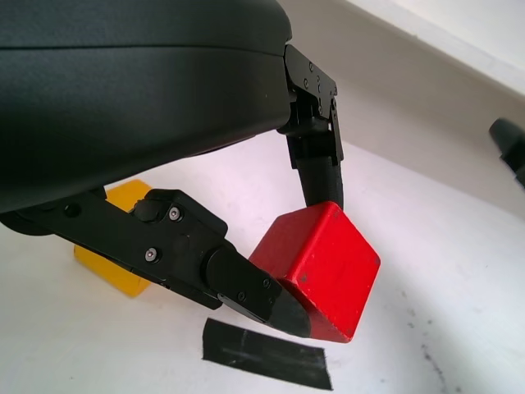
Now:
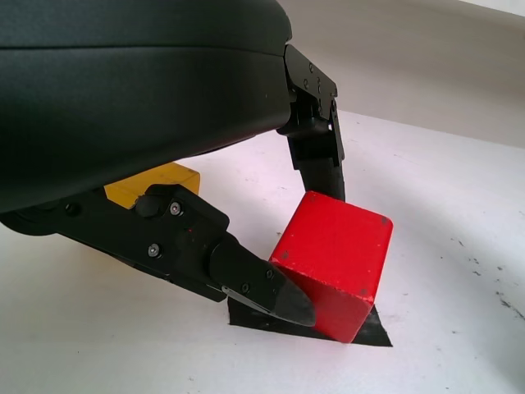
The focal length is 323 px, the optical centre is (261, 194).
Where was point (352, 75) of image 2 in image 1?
[341, 111]
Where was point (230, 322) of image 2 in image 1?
[203, 357]
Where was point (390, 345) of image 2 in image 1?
[331, 389]
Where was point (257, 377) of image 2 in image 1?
out of view
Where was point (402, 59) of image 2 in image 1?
[388, 106]
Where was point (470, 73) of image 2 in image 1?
[443, 131]
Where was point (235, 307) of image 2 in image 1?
[209, 341]
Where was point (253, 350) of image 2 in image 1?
[220, 386]
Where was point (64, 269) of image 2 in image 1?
[59, 290]
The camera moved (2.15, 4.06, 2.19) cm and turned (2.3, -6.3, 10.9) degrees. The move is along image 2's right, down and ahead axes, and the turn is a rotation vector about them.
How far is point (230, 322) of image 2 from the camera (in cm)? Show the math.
Match in image 1: (203, 357)
Lens distortion: small
Corrected for the turn = (203, 357) rotated by (-2.3, 6.3, -10.9) degrees = (271, 377)
Shift in y = 377 - 322 = 55 px
Pixels from centre = 377 - 194 = 183 px
Depth = (focal length × move down - pixels from centre × move ahead) / shift = (323 × 4.06 - 183 × 2.19) / 55 = (1311.38 - 400.77) / 55 = 910.61 / 55 = 16.6 cm
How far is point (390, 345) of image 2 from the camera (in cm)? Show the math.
Match in image 1: (331, 389)
Lens distortion: small
Corrected for the turn = (331, 389) rotated by (-2.3, 6.3, -10.9) degrees = (411, 393)
Shift in y = 393 - 345 = 48 px
Pixels from centre = 393 - 194 = 199 px
Depth = (focal length × move down - pixels from centre × move ahead) / shift = (323 × 4.06 - 199 × 2.19) / 48 = (1311.38 - 435.81) / 48 = 875.57 / 48 = 18.2 cm
